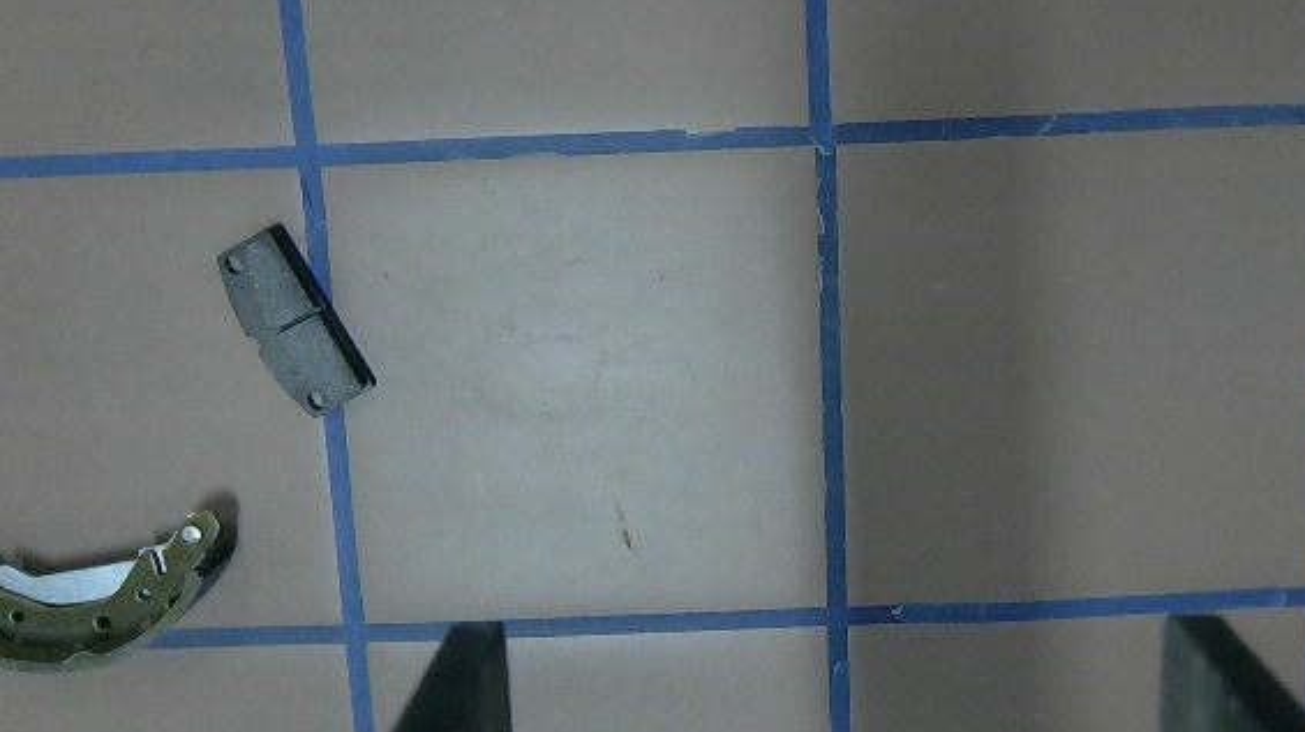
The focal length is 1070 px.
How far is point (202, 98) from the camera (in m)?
0.495
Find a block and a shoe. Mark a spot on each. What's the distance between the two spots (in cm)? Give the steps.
Block: at (292, 324), depth ≈ 50.2 cm
Shoe: at (105, 601), depth ≈ 51.3 cm
Difference across the image ≈ 16.5 cm
Depth difference = 51.3 - 50.2 = 1.1 cm
Straight-line distance = √(difference across the image² + depth difference²) = √(16.5² + 1.1²) = 16.5 cm
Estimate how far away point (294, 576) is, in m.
0.532
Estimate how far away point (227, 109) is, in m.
0.496
